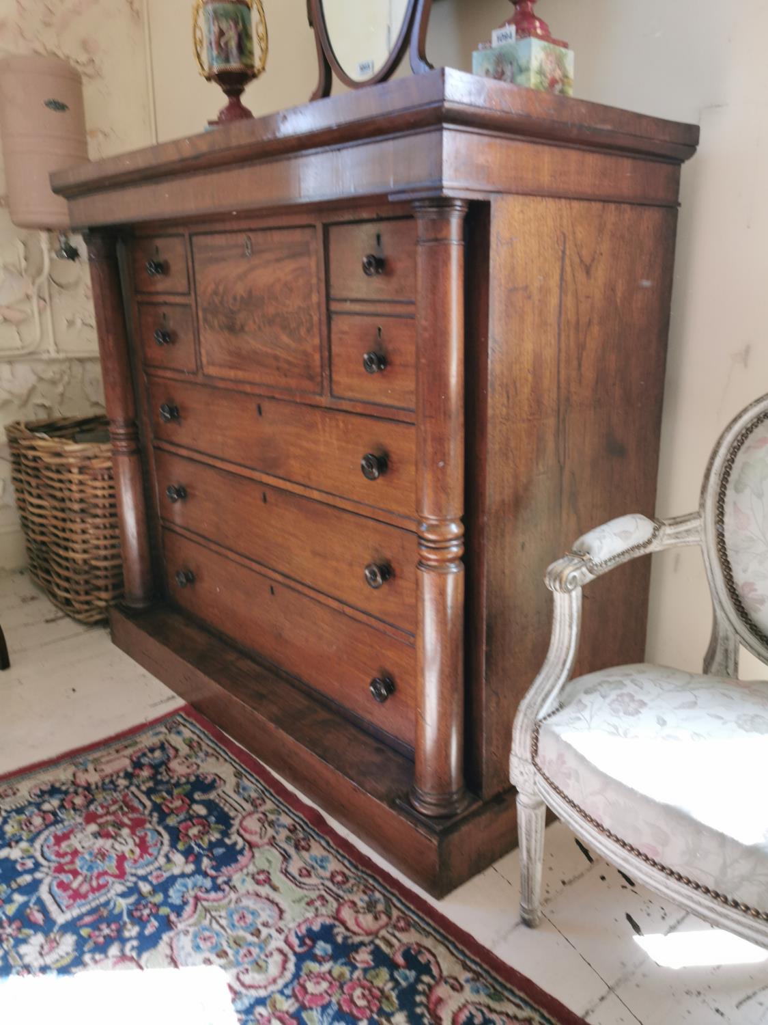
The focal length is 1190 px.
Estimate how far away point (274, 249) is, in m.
2.005
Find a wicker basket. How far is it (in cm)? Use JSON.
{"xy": [69, 512], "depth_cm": 275.1}
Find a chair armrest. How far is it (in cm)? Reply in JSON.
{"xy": [569, 613], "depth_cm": 166.9}
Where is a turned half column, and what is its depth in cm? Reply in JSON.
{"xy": [442, 512], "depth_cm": 170.9}
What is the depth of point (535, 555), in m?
1.839
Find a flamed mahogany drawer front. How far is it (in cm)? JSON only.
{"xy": [293, 441], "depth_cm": 205.8}
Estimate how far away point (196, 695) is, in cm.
234.8
